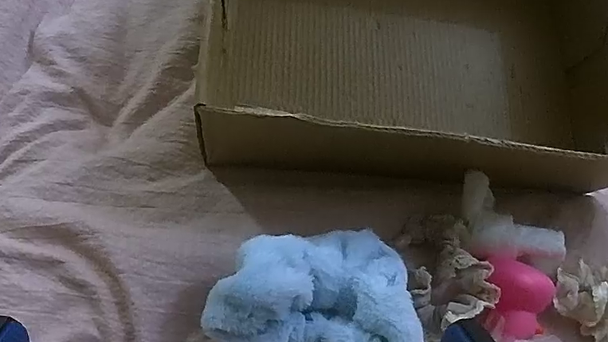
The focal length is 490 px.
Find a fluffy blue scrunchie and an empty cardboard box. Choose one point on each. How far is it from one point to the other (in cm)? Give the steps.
Fluffy blue scrunchie: pixel (317, 324), depth: about 19.7 cm
Empty cardboard box: pixel (425, 157), depth: about 23.5 cm
Offset in the image plane: about 9.4 cm
Depth offset = 23.5 - 19.7 = 3.8 cm
Distance = sqrt(offset in the image plane^2 + depth offset^2) = sqrt(9.4^2 + 3.8^2) = 10.1 cm
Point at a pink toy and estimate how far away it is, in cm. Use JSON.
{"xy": [520, 300], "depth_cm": 21.2}
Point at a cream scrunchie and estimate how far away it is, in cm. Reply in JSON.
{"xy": [600, 304], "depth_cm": 20.7}
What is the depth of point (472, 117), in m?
0.306
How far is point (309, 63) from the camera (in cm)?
31.5
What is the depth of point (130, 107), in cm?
32.2
